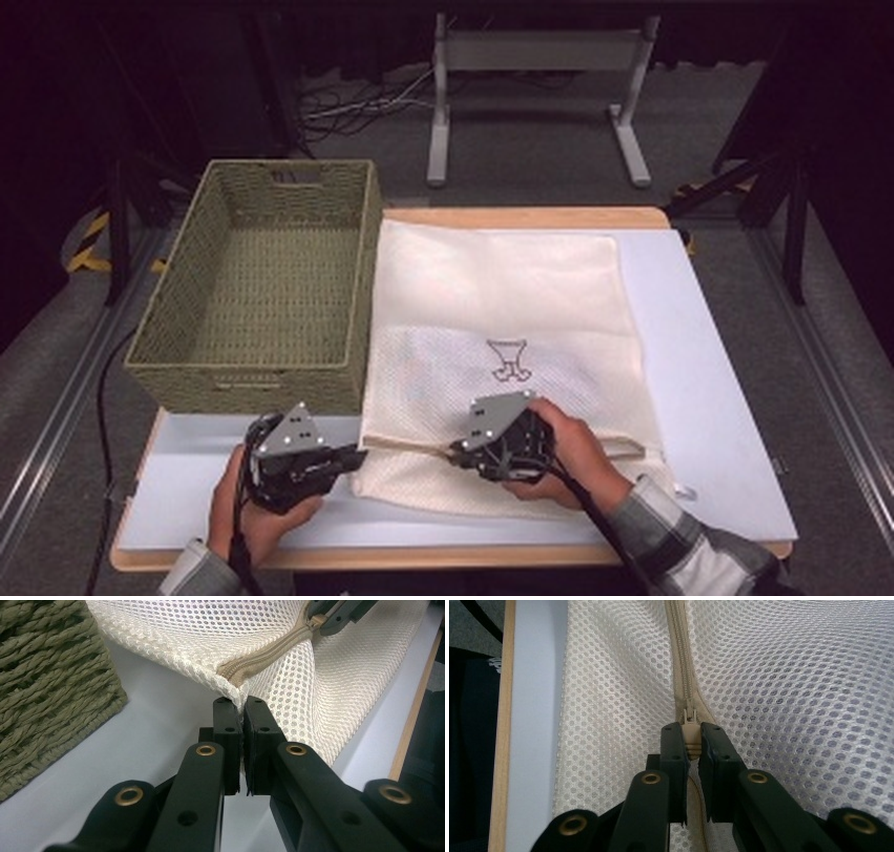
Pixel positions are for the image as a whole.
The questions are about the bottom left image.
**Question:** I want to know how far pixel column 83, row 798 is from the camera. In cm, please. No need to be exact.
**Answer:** 12 centimetres

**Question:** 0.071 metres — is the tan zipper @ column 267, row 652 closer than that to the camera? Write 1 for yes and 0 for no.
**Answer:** 0

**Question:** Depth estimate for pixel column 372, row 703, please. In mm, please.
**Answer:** 165 millimetres

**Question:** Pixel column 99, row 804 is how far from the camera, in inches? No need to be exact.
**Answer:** 2 inches

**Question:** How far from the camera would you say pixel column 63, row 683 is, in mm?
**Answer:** 106 millimetres

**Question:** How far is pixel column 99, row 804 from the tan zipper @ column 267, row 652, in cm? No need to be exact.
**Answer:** 11 centimetres

